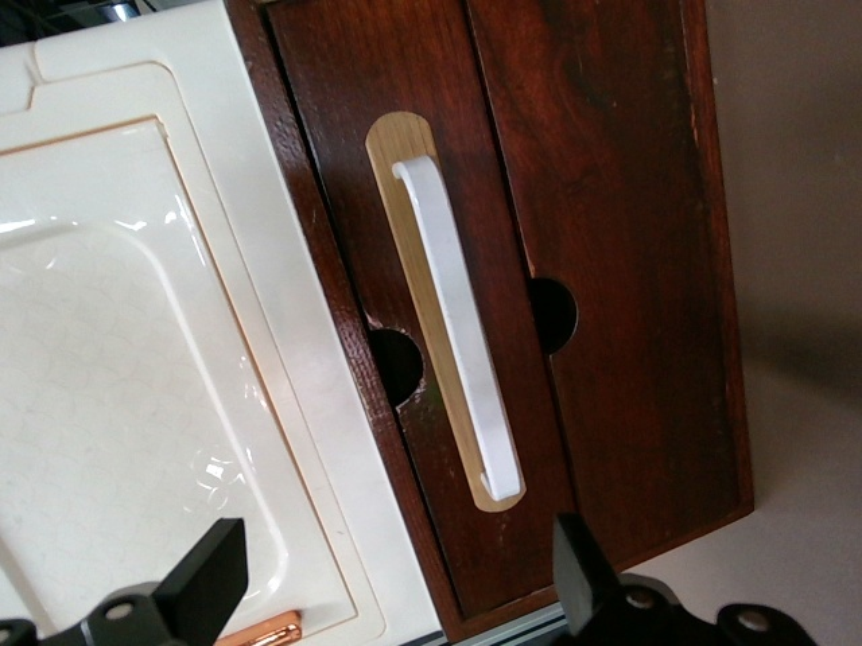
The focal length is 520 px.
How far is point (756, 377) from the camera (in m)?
0.29
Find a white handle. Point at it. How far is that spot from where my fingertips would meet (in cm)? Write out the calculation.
Where the fingertips would meet: pixel (396, 497), depth ≈ 16.3 cm
White handle: pixel (420, 175), depth ≈ 20.5 cm
Ahead = object depth − fingertip depth = 20.5 − 16.3 = 4.2 cm
Right of the fingertips ≈ 0.7 cm
Down from the fingertips ≈ -11.3 cm
Straight-line distance = √(ahead² + right² + down²) = √(4.2² + 0.7² + (-11.3)²) = 12.1 cm
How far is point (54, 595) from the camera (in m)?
0.25
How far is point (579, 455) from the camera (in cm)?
28.7
